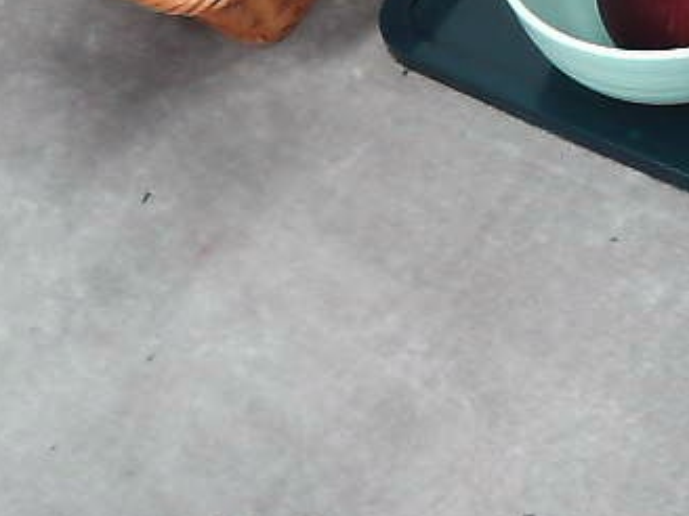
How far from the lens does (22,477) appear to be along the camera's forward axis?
14.30 inches

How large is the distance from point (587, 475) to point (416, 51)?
0.19 metres

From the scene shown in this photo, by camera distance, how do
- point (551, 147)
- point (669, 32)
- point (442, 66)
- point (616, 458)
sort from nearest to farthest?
point (616, 458) < point (669, 32) < point (551, 147) < point (442, 66)

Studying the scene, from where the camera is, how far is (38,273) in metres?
0.41

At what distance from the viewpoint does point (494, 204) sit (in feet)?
1.15

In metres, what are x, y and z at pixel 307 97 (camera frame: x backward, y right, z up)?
(-0.407, -0.015, 0.068)

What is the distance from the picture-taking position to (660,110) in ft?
1.13

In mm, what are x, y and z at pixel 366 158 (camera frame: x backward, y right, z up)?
(-381, 9, 40)

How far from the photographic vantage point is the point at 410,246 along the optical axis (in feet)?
1.16

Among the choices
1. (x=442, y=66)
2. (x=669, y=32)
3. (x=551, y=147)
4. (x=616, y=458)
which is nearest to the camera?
(x=616, y=458)

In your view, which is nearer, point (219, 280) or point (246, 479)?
point (246, 479)

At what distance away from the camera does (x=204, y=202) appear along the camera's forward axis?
398mm

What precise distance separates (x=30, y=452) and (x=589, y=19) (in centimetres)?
26.9

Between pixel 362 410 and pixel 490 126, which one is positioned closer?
pixel 362 410

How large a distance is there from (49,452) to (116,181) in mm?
123

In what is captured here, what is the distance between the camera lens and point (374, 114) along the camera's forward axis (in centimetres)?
39.1

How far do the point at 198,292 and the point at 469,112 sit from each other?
129mm

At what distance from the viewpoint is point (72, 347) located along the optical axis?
0.39 metres

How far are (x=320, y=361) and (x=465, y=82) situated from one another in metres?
0.12

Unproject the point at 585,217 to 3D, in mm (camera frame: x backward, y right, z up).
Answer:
(-337, 86, 15)

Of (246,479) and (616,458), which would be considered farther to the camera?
(246,479)

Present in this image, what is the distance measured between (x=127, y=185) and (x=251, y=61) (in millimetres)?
77

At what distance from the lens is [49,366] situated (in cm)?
38.5
